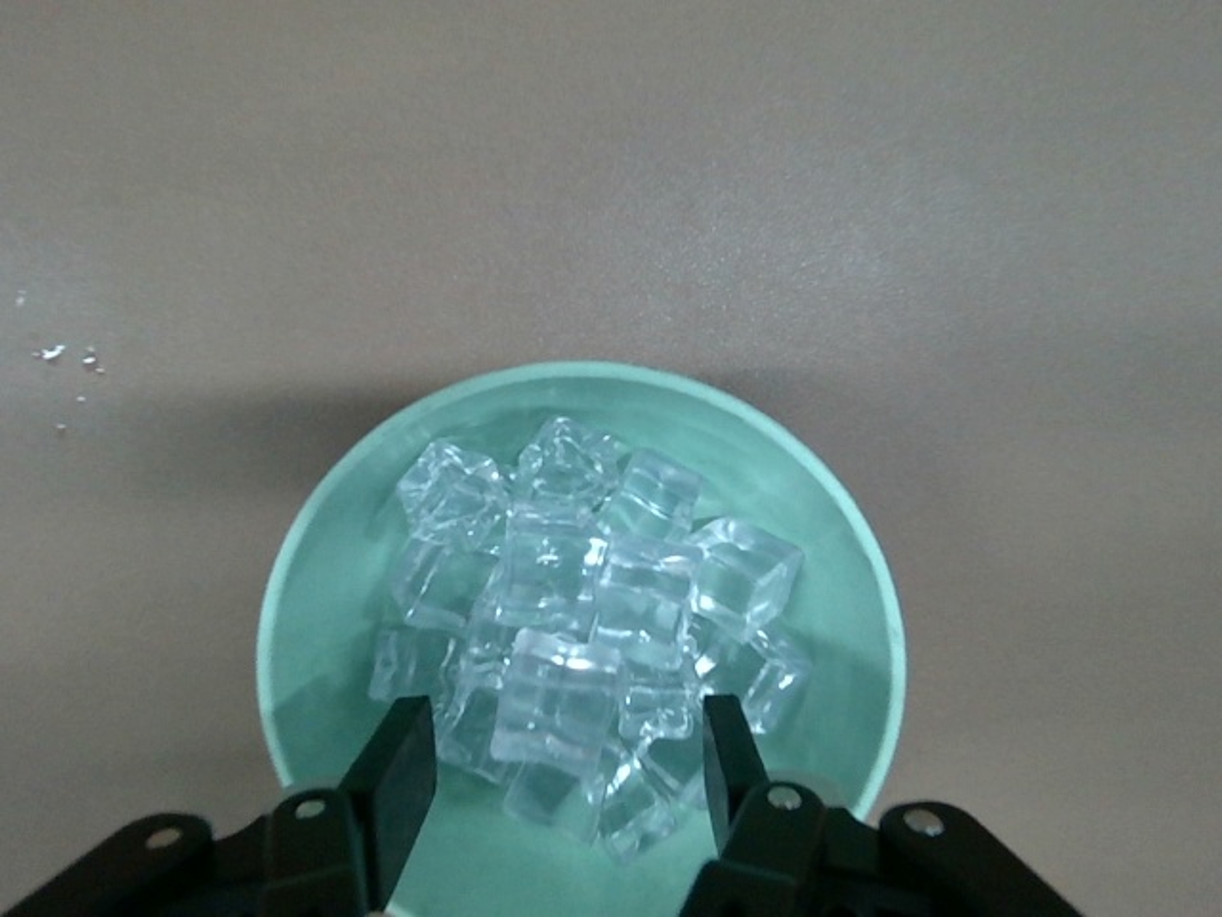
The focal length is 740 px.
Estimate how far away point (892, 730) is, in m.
0.152
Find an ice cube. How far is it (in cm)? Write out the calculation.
Location: (562, 682)
Edges: (544, 762), (571, 643)
Apparent size = sqrt((571 - 544)^2 + (762 - 643)^2) = 122 px
Actual size ≈ 3.1 cm
Depth = focal length * actual size / apparent size = 740 * 3.1 / 122 = 18.8 cm
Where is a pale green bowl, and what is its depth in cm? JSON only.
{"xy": [478, 864], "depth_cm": 17.6}
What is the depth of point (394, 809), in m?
0.129
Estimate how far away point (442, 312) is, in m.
0.193
